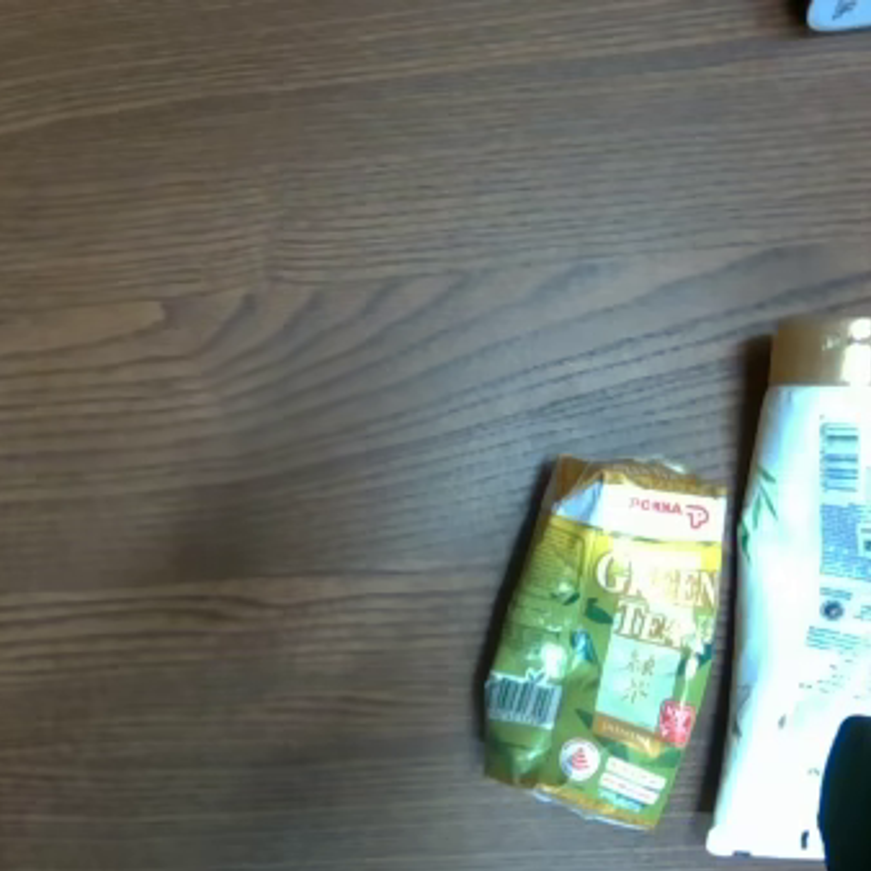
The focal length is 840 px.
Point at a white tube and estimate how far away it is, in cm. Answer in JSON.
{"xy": [825, 526], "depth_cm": 30.5}
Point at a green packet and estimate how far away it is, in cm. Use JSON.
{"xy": [599, 681], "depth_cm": 31.0}
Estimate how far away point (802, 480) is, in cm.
30.8
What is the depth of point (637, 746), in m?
0.304
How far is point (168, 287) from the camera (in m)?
0.366
